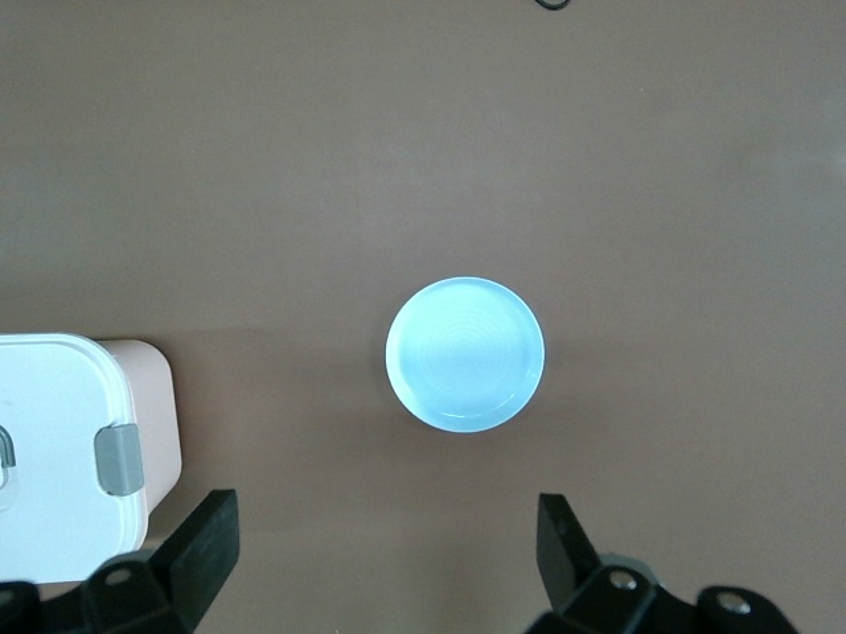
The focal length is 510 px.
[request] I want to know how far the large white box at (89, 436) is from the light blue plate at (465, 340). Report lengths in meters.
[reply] 0.392 m.
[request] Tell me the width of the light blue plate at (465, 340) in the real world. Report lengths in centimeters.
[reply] 18.4 cm.
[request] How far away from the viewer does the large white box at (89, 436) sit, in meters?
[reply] 0.464 m.
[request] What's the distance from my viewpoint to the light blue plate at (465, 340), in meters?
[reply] 0.608 m.
